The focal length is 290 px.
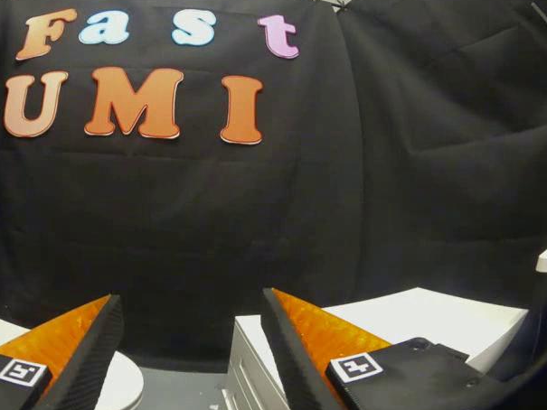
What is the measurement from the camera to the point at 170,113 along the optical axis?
1.048 m

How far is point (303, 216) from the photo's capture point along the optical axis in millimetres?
1270

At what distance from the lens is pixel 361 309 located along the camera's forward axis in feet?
2.396

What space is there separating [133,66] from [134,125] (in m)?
0.316

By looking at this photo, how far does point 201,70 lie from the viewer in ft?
3.536

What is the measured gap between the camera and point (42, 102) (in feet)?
2.912

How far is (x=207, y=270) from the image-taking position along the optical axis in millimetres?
1153

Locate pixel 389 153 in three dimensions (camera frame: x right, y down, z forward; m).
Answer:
(0.553, -0.247, 1.265)

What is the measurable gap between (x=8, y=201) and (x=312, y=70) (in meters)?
1.602

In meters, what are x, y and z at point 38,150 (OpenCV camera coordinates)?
(-0.963, -0.243, 0.900)

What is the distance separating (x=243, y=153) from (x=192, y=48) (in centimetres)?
58.9

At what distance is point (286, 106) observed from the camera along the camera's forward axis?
3.963 feet

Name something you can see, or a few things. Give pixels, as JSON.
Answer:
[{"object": "white cabinet", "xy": [420, 321]}]

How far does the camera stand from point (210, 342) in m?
1.205

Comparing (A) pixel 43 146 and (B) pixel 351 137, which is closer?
(A) pixel 43 146

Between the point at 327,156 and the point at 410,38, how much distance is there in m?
0.784
